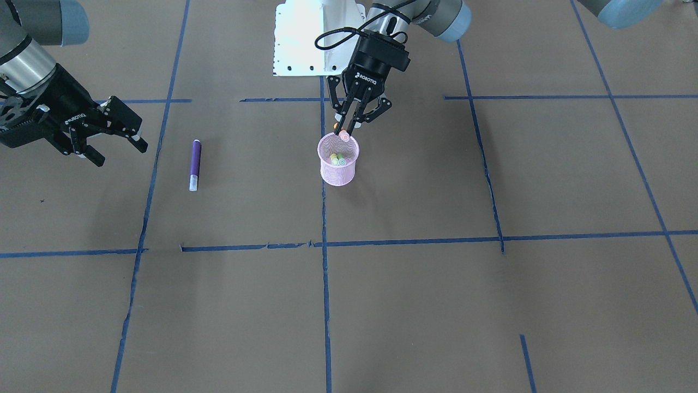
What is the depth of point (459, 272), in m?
0.818
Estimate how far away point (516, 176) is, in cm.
92.4
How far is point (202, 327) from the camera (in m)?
0.753
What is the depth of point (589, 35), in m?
1.131
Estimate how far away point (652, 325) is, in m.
0.791
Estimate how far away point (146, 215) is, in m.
0.844
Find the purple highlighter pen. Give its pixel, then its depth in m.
(196, 151), 0.908 m
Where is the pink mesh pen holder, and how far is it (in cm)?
(338, 162), 80.5 cm
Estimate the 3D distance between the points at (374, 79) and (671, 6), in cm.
117.9
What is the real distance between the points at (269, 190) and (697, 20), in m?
1.431
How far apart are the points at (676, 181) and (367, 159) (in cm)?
77.0
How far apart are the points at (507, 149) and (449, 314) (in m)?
0.449
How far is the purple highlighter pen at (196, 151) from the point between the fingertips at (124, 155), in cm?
24.2
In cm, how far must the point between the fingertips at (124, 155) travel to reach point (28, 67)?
19.5
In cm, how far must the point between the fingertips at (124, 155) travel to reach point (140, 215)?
21.8
